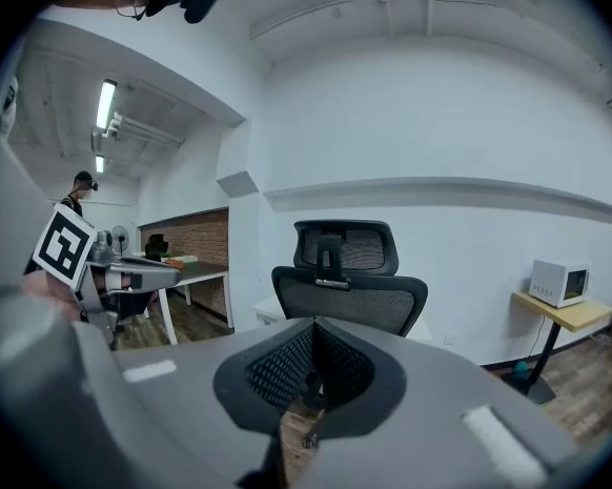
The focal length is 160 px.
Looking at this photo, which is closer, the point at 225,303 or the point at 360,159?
the point at 360,159

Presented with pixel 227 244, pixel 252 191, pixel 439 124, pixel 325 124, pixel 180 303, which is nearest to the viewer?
pixel 439 124

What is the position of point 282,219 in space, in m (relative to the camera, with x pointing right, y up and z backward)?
(-0.206, 0.218, -1.360)

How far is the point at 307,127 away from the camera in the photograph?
110.7 centimetres

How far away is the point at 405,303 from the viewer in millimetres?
387

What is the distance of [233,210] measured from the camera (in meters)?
1.435

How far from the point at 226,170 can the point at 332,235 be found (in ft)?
4.298

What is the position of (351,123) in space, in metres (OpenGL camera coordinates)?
(0.318, 0.873, -0.951)

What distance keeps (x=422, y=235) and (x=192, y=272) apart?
2086 mm

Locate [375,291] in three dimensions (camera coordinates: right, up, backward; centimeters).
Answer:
(19.3, -13.3, -40.8)

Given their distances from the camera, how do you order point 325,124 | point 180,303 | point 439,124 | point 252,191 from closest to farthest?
point 439,124 → point 325,124 → point 252,191 → point 180,303

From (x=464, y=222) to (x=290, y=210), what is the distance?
128.9cm

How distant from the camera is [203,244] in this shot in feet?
6.783

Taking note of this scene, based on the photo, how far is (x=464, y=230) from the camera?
2.460 ft

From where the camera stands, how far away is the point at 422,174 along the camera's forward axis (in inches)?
30.57

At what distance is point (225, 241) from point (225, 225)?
0.617 ft

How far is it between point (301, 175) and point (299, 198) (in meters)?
0.199

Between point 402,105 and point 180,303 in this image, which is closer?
point 402,105

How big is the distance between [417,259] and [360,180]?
25.52 inches

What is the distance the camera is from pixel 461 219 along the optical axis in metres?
0.755

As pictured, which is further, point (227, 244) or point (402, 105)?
point (227, 244)

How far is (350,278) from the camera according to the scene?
400 mm

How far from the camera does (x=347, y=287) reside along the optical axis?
0.403 meters
